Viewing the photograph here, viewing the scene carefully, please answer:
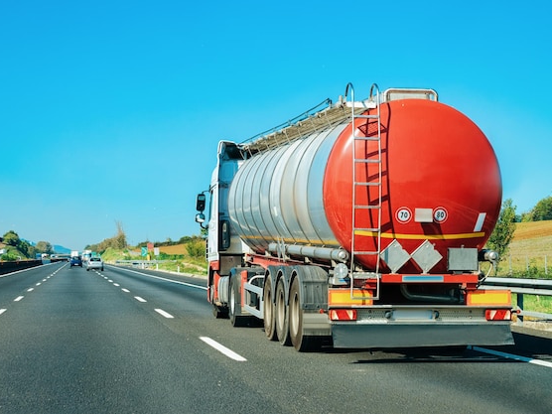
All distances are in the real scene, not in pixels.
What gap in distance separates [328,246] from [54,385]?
394cm

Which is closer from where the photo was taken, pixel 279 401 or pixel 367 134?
pixel 279 401

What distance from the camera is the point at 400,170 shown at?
890cm

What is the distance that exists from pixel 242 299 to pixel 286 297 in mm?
3288

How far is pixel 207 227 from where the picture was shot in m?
17.7

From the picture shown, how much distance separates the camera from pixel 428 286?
9.49m

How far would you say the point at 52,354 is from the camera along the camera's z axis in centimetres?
971

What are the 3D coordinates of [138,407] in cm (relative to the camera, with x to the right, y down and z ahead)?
(-119, 174, 637)

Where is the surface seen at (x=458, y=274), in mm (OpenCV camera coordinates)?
(2279, 844, 9115)

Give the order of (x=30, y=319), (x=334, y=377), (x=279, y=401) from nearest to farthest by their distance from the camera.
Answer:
(x=279, y=401) → (x=334, y=377) → (x=30, y=319)

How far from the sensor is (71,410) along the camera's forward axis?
6.26 metres

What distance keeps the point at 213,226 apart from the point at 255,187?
11.8ft

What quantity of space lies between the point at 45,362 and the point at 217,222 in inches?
291

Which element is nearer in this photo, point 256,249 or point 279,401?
point 279,401

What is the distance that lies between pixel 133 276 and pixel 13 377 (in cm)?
3848

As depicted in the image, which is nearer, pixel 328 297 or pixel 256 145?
pixel 328 297

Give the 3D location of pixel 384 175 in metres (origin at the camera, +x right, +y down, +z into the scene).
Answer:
(1.32, -0.39, 8.88)

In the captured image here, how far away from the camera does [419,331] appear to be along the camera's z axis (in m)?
8.80

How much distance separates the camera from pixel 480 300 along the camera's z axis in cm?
911

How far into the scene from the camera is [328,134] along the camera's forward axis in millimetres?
10090

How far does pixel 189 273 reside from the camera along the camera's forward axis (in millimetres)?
49809

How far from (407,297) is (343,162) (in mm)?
1948

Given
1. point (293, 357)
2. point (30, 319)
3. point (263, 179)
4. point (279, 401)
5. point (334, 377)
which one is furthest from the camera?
point (30, 319)
